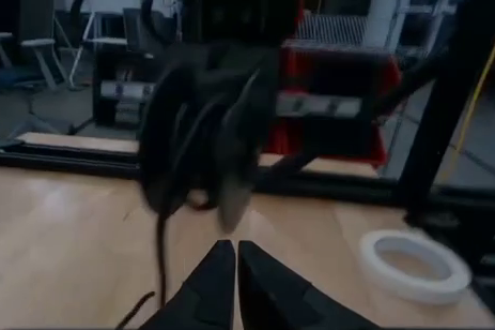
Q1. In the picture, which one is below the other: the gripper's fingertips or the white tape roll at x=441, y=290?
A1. the white tape roll at x=441, y=290

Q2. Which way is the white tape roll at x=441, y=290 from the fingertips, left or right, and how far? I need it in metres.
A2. 0.239 metres to the right

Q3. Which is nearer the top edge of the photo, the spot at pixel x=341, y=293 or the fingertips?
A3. the fingertips

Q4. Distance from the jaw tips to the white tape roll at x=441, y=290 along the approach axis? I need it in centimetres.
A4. 20.7 centimetres

